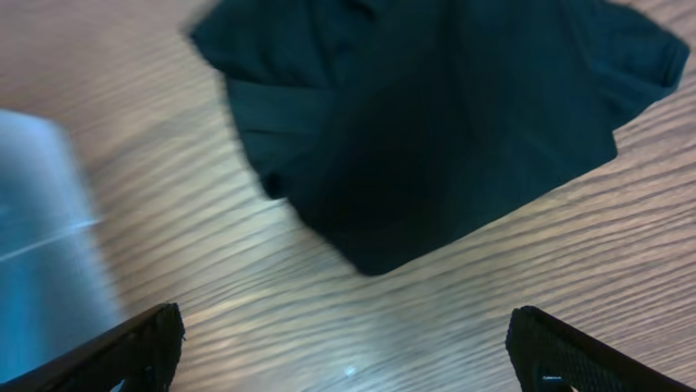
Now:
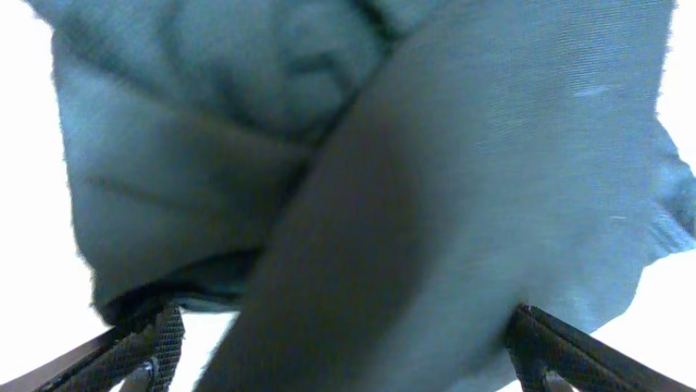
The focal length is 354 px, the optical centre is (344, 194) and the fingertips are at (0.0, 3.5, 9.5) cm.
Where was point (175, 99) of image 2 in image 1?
[268, 82]
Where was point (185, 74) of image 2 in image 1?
[275, 72]
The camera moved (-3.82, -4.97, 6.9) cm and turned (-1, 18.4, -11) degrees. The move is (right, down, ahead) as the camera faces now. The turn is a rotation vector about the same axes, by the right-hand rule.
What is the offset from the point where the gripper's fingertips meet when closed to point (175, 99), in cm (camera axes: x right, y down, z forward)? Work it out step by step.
Same point in image 1: (268, 82)
Lens distortion: small
Without the rotation = (268, 82) rotated by (1, -18.4, 11) degrees = (163, 35)
Shift in y = 35 − 99 = -64 px
Pixels from centre = 35 − 194 = -159 px
Depth = (focal length × move down − pixels from centre × move ahead) ÷ shift = (354 × (-4.97) − (-159) × 6.9) ÷ (-64) = (-1759.38 − (-1097.1)) ÷ (-64) = -662.28 ÷ (-64) = 10.3 cm
Right of the camera = (x − centre x) × depth ÷ focal length = (175 − 344) × 10.3 ÷ 354 = -4.9 cm
Down from the camera = (y − centre y) × depth ÷ focal length = (99 − 194) × 10.3 ÷ 354 = -2.8 cm
From the fingertips = (right, down, depth) − fingertips = (-4.9, -2.8, 10.3) − (0.0, 3.5, 9.5) = (-4.9, -6.3, 0.8) cm
Between the fingers? no
